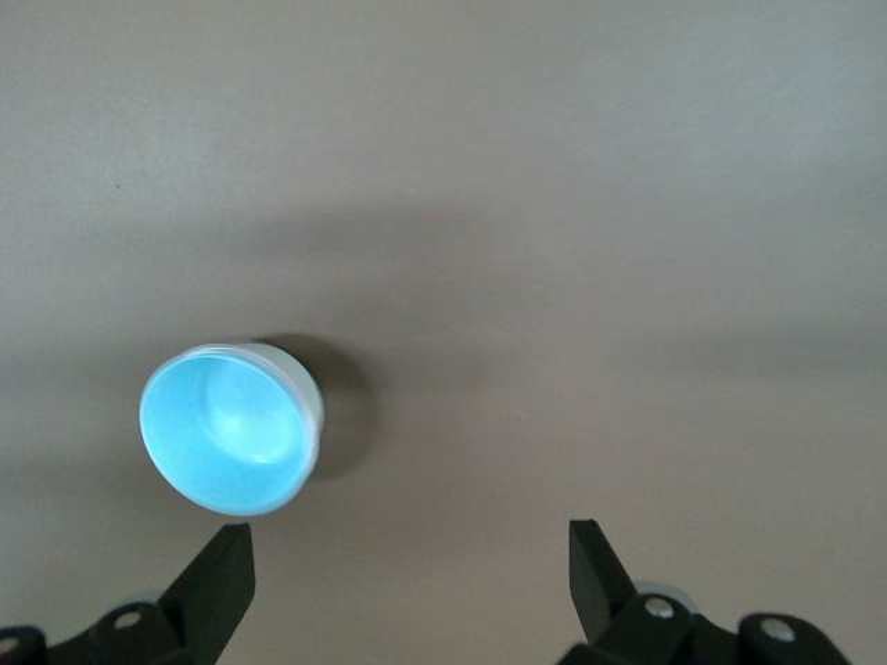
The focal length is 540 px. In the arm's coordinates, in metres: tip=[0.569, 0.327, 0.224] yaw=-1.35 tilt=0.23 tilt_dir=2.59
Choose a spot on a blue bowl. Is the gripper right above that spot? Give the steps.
Blue bowl: pixel (229, 427)
Where the gripper would land: (480, 332)
Offset right in the picture ≈ -0.185 m
Offset up in the picture ≈ -0.073 m
Picture right, in the arm's axes = (cos(yaw), sin(yaw)) = (cos(-1.35), sin(-1.35)) = (0.219, -0.976)
Picture up, in the arm's axes = (-sin(yaw), cos(yaw)) = (0.976, 0.219)
Move = offset right × picture right + offset up × picture up = -0.185 × (0.219, -0.976) + (-0.073) × (0.976, 0.219) = (-0.112, 0.165) m
Goal = tip + move = (0.569, 0.327) + (-0.112, 0.165) = (0.457, 0.492) m
Distance to move = √((-0.112)² + 0.165²) = 0.199 m
Lined up (within 0.02 m)? 0.199 ≥ 0.02, so no
